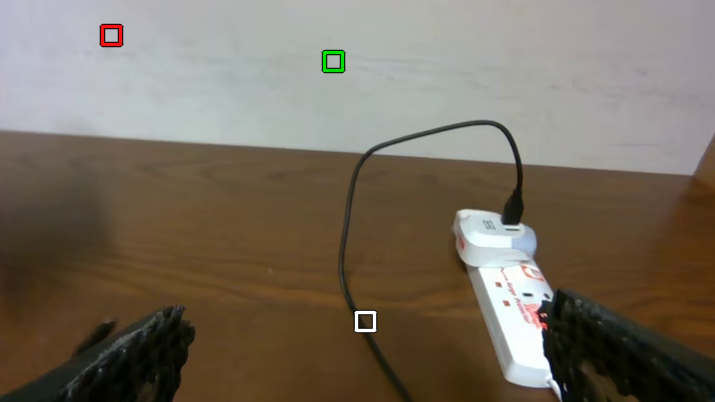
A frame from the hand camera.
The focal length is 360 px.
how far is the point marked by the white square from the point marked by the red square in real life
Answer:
56.5cm.
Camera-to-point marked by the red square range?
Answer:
54.1cm.
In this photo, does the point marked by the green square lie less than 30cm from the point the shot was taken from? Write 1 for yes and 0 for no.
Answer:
0
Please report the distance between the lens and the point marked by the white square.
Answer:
30.8cm.
